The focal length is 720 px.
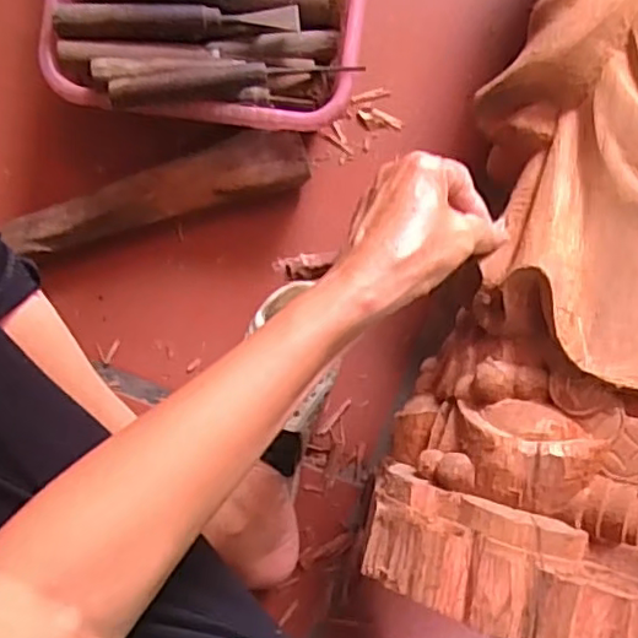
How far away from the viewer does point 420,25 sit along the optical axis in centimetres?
59.5

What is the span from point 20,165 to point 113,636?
44.2 cm

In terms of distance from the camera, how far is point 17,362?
35.0cm

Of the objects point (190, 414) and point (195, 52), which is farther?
point (195, 52)

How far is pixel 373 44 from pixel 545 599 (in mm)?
446

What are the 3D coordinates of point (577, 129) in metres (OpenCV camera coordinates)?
(0.161, -0.118, 0.448)

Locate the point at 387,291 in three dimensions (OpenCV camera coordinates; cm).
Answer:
(3.5, -1.4, 37.2)

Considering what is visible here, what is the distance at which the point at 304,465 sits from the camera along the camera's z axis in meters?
0.61

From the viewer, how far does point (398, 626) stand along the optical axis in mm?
602

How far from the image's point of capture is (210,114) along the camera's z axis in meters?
0.52

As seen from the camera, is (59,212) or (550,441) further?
(59,212)

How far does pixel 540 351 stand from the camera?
16.68 inches

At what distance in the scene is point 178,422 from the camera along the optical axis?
0.34m

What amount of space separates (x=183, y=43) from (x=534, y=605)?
44.8 cm

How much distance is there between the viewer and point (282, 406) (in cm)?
35.5

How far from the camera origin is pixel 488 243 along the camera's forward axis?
0.44m

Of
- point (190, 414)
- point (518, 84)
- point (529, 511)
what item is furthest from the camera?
point (518, 84)

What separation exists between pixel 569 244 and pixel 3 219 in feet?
1.49

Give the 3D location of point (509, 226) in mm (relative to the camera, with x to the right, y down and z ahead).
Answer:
(122, -59, 459)

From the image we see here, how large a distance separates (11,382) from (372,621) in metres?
0.39

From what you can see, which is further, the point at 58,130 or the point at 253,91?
the point at 58,130

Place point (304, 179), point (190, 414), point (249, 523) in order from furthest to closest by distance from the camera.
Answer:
point (304, 179) → point (249, 523) → point (190, 414)

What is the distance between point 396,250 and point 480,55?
11.64 inches
